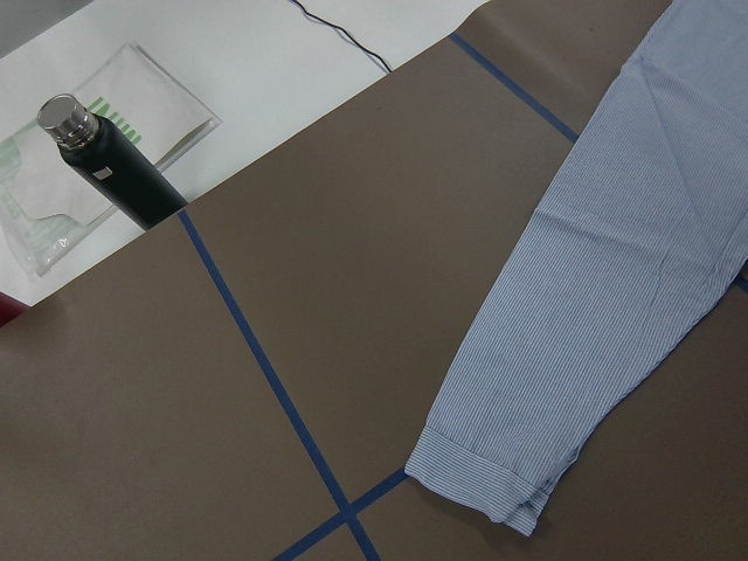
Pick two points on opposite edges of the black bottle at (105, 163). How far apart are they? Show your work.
Physical size ≈ 6.8 cm
Endpoints: (87, 182), (129, 140)
Size in pixels = sqrt((129 - 87)^2 + (182 - 140)^2) = 59 px
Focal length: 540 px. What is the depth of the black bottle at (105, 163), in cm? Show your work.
Distance = focal length * physical size / size in pixels = 540 * 6.8 / 59 = 62.2 cm
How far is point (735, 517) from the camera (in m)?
0.415
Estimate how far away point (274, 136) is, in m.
0.818
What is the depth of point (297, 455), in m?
0.504
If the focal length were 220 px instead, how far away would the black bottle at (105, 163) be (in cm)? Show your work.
Distance = focal length * physical size / size in pixels = 220 * 6.8 / 59 = 25.4 cm
